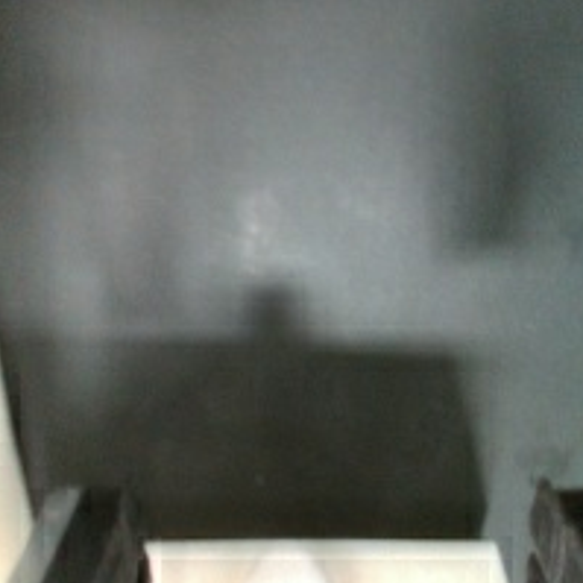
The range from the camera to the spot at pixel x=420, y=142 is 8.6 centimeters.
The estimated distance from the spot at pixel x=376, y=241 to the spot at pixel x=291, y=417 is 3.1 centimeters.
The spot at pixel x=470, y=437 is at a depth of 11.2 centimeters.
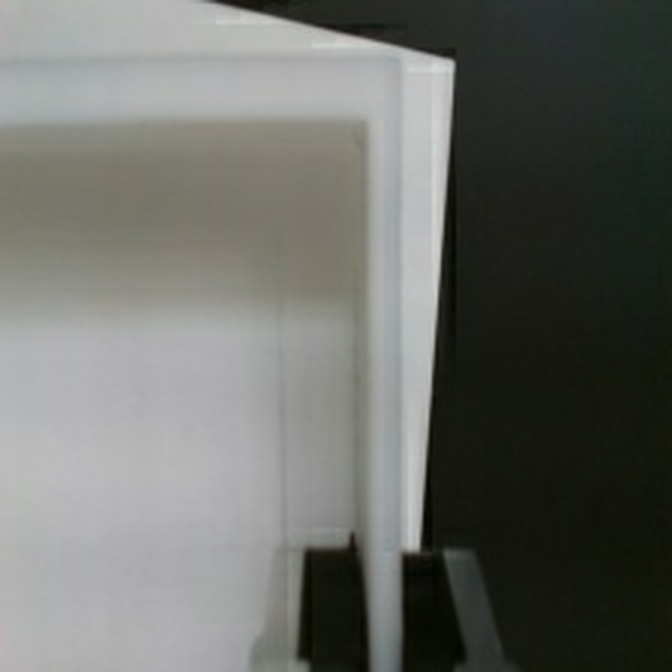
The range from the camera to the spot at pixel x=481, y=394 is 18.6 centimeters.
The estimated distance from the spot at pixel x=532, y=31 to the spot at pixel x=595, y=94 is 2.8 centimeters.
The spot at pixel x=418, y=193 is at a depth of 14.7 centimeters.
